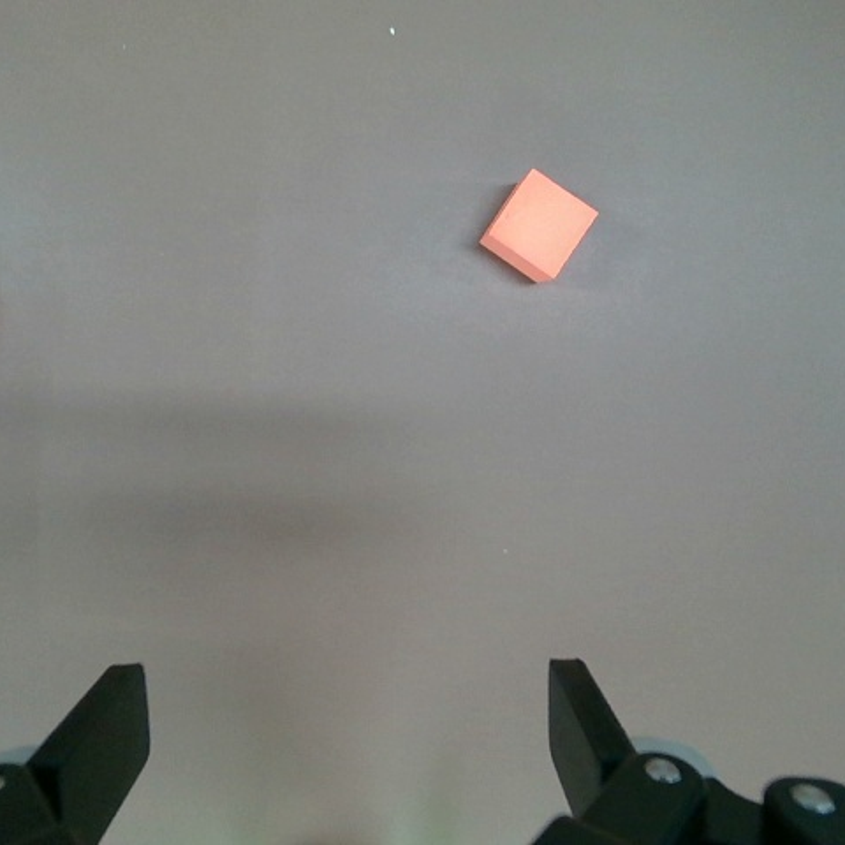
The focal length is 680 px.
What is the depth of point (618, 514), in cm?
61.2
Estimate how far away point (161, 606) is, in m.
0.63
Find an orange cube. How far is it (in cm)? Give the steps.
Location: (543, 220)
Edge pixels: (513, 265), (564, 189)
Apparent size = sqrt((564 - 513)^2 + (265 - 189)^2) = 92 px
Actual size: about 6.7 cm
Distance from the camera = focal length * actual size / apparent size = 680 * 6.7 / 92 = 49.5 cm
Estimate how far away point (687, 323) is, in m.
0.58
